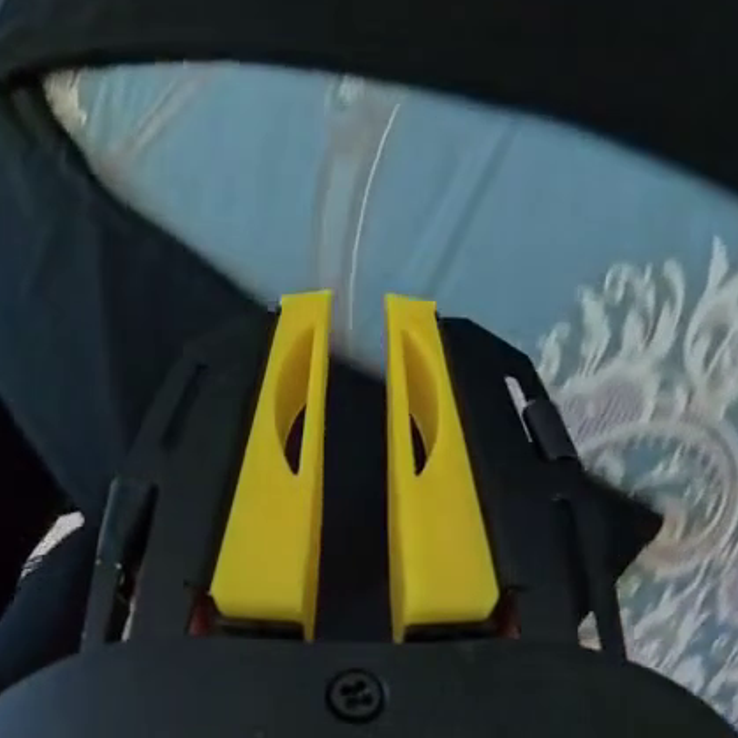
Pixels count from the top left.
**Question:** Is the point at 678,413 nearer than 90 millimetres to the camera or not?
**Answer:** no

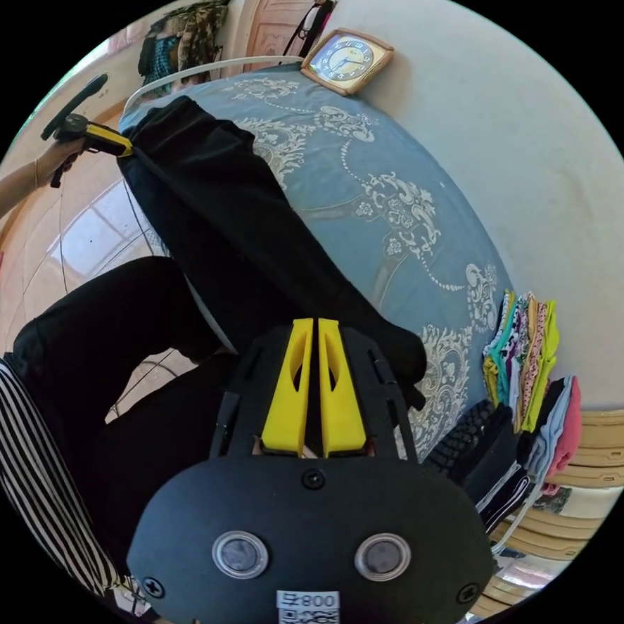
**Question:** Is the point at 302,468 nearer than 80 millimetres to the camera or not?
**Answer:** yes

